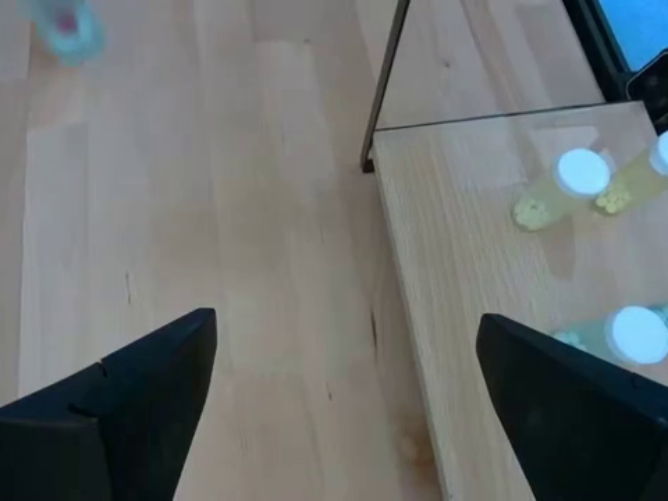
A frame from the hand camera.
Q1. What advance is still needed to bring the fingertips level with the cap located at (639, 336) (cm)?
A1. Around 8.4 centimetres.

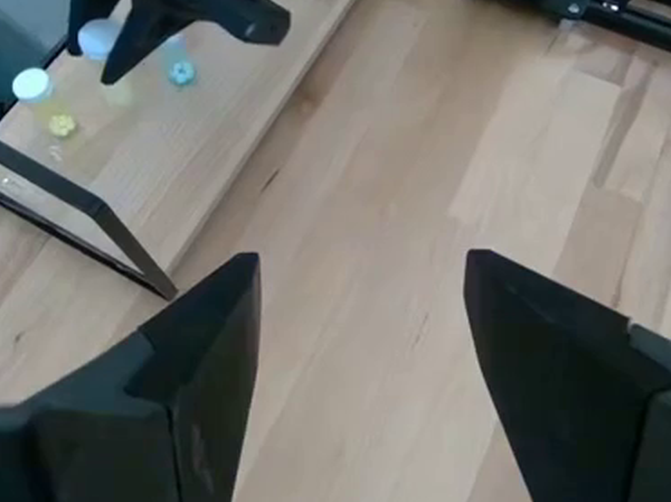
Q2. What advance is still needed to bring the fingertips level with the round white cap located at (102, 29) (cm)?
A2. Around 26.9 centimetres.

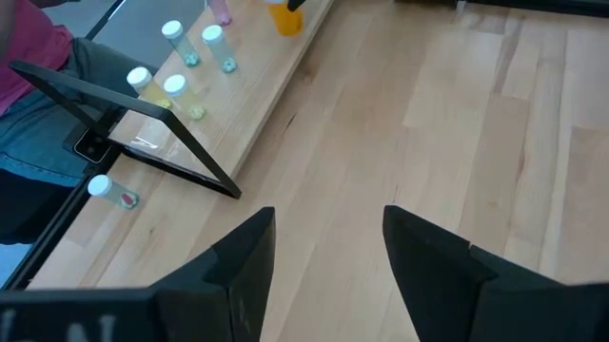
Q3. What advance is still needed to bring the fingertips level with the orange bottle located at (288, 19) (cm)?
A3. Around 36.3 centimetres.

